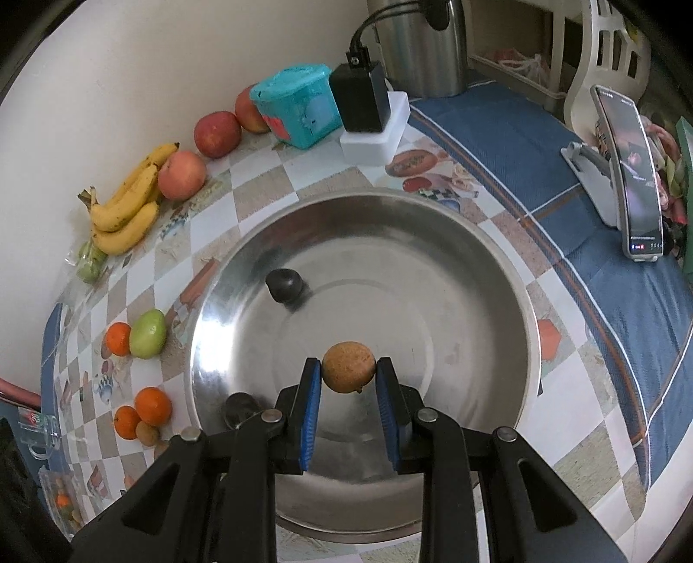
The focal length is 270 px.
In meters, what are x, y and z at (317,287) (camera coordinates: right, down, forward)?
(-0.021, -0.008, 0.203)

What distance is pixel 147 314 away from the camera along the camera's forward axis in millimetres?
208

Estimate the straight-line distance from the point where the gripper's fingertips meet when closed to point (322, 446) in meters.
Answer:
0.072

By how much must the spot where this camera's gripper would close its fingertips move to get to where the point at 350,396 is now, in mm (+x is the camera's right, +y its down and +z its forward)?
(2, 29, 39)

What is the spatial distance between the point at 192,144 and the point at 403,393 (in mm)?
485

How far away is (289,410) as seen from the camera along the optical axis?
8.4 cm

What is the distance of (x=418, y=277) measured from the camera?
18.4 centimetres

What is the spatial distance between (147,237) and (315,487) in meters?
0.392

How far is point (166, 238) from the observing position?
286mm

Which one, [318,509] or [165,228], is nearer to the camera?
[318,509]

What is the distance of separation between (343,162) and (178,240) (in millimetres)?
217

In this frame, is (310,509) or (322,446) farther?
(322,446)

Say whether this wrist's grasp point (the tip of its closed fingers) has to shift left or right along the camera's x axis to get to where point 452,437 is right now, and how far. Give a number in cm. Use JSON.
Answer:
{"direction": "right", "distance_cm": 3.1}

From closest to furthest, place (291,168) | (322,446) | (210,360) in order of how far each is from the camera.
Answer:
(322,446) < (210,360) < (291,168)

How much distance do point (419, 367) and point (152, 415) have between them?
227 mm

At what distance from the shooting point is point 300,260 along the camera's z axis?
211 mm

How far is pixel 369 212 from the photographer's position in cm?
19.1

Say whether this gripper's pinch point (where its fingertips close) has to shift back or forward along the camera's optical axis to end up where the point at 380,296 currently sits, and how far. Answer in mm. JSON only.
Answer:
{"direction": "forward", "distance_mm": 59}

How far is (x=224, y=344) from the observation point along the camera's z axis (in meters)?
0.194

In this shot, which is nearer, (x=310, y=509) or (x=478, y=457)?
(x=478, y=457)

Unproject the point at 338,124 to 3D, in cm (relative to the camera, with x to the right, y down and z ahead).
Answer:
(-0.8, -21.1, 27.4)

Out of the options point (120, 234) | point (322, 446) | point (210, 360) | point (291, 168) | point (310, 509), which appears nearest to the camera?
point (310, 509)

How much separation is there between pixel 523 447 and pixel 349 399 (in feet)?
0.404

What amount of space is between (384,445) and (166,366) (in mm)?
217

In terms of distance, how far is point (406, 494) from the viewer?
0.410ft

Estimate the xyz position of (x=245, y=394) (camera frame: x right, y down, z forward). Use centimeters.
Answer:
(-7.1, 6.9, 17.2)

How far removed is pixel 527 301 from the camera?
0.127 meters
